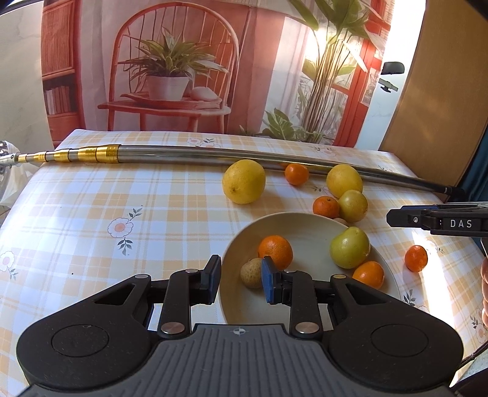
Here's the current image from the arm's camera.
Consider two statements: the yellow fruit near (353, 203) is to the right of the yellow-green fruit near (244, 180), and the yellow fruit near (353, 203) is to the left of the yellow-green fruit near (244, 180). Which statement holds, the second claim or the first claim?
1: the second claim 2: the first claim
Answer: 2
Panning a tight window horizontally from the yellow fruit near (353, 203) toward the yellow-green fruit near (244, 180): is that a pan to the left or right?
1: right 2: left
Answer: 2
